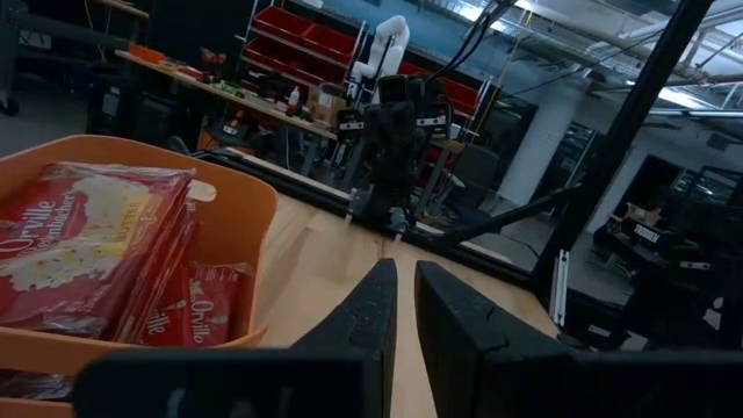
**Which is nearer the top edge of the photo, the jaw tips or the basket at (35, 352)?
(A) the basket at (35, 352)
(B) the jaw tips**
(B)

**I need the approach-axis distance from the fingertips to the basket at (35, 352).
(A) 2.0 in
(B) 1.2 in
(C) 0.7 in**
(B)

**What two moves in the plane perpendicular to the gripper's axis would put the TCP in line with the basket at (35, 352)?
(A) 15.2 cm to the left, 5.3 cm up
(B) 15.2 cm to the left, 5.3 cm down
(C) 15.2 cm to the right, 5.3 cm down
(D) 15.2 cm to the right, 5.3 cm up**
(B)

